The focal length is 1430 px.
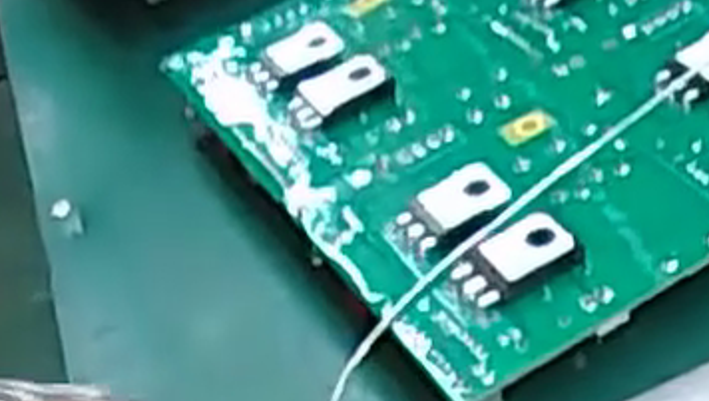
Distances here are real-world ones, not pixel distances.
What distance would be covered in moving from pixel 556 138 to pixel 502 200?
27 millimetres

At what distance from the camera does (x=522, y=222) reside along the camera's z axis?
0.989ft

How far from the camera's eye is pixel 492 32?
37.2 cm

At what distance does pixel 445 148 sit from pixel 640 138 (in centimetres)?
4.8

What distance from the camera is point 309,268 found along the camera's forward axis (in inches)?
13.82

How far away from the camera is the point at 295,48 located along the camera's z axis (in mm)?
386

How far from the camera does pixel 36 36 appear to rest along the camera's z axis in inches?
19.51

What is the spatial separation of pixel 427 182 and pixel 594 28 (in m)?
0.069

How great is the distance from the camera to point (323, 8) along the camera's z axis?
0.407 meters

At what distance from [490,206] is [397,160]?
0.115 ft

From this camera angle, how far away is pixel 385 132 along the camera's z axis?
355 millimetres

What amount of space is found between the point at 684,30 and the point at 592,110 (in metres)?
0.038

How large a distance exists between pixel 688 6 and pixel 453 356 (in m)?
0.124

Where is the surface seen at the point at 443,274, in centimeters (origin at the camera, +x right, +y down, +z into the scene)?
(1.9, 1.6, 30.3)

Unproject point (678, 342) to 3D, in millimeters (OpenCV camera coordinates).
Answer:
(68, 30, 297)

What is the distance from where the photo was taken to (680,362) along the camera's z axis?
294 millimetres

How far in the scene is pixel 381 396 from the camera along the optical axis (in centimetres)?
31.2

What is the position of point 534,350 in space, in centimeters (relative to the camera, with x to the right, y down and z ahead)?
(3.6, 3.0, 28.5)
